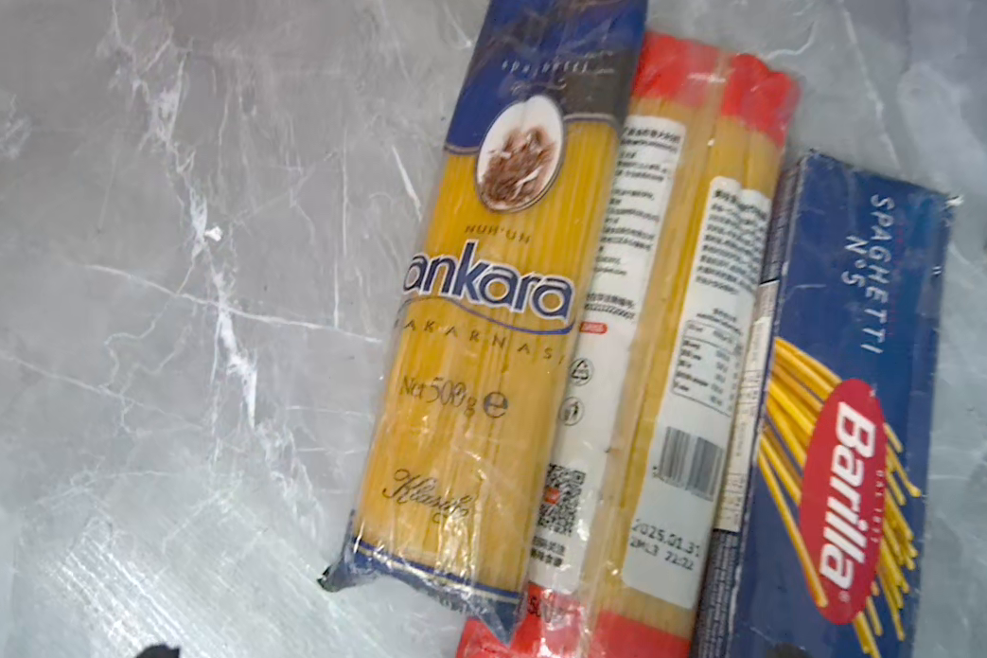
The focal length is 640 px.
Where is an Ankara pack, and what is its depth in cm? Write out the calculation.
Position in the image: (488, 313)
Edges: (408, 261), (581, 306)
Apparent span = √((581 - 408)² + (306 - 261)²) = 179 px
Physical span ≈ 7.4 cm
Depth = focal length × physical span / apparent span = 640 × 7.4 / 179 = 26.5 cm
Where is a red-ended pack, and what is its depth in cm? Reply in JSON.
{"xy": [675, 313], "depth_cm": 26.1}
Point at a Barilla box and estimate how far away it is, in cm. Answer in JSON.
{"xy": [853, 403], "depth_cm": 24.3}
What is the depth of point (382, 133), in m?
0.310
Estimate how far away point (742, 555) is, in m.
0.236
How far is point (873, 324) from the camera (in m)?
0.254
